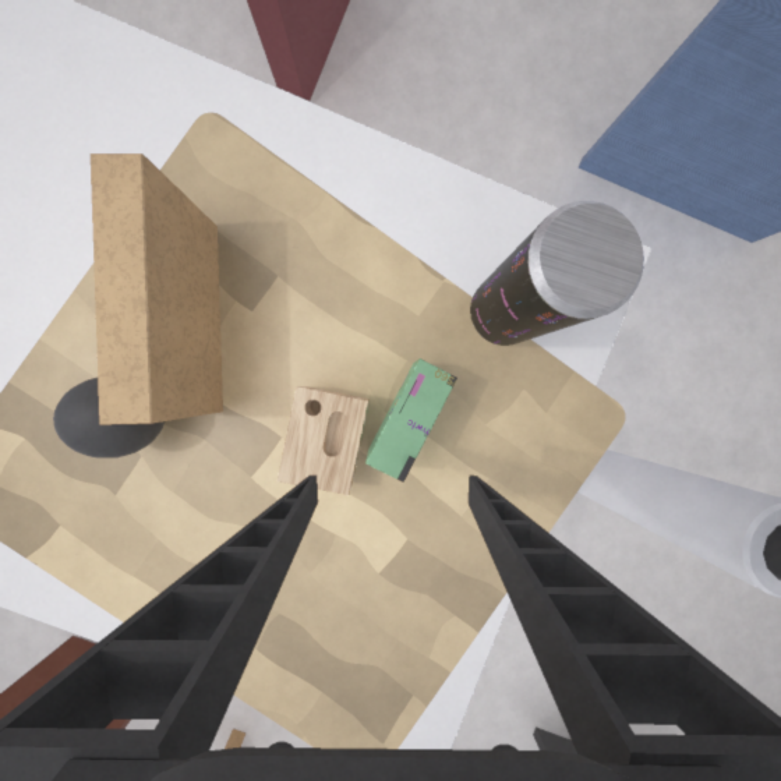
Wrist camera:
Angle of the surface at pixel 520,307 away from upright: 0 deg
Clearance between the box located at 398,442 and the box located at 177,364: 5.5 inches
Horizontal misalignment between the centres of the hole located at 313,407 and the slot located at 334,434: 1.1 inches
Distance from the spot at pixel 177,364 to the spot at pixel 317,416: 4.2 inches
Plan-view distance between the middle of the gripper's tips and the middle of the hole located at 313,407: 2.9 inches
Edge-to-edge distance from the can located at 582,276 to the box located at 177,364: 9.1 inches
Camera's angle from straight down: 2 deg
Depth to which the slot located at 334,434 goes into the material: 0.4 inches
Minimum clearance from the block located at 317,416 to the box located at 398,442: 0.3 inches
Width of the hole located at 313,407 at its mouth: 0.6 inches
